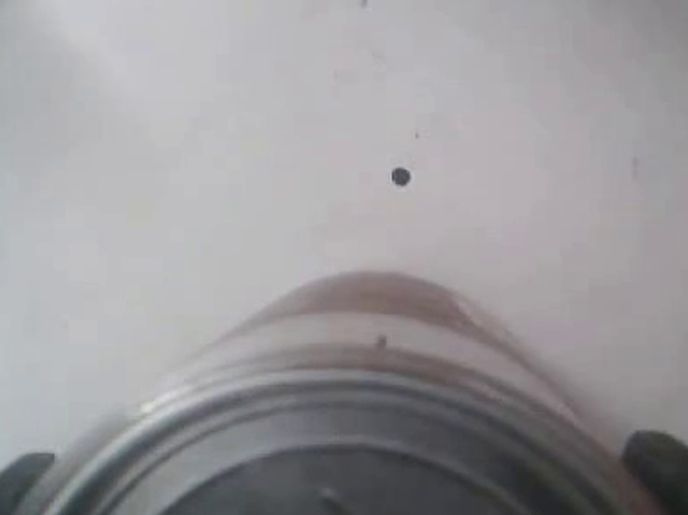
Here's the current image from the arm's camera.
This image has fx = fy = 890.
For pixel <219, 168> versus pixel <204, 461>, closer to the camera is pixel <204, 461>.
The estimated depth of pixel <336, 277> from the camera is 0.206 m.
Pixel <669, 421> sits 0.201 m from the camera.
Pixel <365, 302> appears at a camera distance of 0.202 m.
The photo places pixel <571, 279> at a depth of 0.202 m.
